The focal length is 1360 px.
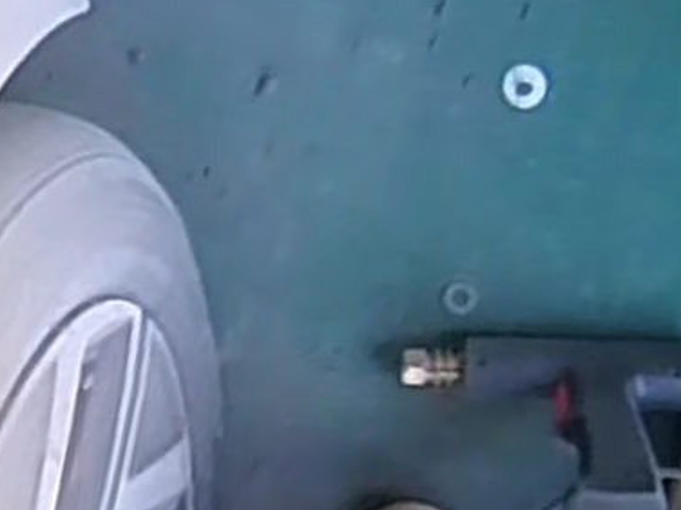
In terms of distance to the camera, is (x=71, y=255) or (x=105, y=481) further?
(x=105, y=481)

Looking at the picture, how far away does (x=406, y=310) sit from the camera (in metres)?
0.981

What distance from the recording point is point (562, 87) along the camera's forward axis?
3.085 feet

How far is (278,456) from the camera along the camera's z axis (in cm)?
100.0

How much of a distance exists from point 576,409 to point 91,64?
1.346ft

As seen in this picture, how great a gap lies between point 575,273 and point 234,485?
288 mm

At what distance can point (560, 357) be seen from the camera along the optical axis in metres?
0.925

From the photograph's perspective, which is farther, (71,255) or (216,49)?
(216,49)

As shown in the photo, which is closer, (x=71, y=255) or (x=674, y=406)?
(x=71, y=255)

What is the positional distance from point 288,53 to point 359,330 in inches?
8.00

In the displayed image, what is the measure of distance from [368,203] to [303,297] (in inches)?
3.26

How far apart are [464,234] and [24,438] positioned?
1.453 ft

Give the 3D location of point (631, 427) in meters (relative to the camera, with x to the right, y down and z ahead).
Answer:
(0.193, 0.115, 0.889)

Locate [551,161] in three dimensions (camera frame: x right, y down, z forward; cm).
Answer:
(14.9, -6.6, 95.0)

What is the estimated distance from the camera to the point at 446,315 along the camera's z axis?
972 millimetres

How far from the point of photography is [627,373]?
0.909m

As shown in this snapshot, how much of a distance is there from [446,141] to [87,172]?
364 mm

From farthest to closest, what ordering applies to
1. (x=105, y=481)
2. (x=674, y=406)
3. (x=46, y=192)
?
(x=674, y=406) > (x=105, y=481) > (x=46, y=192)

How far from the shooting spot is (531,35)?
0.938 meters

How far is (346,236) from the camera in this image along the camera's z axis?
38.57 inches

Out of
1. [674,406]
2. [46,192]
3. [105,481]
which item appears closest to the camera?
[46,192]

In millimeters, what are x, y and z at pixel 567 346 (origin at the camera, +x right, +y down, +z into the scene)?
(155, 63, 921)

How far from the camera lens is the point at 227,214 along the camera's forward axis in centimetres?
98.4
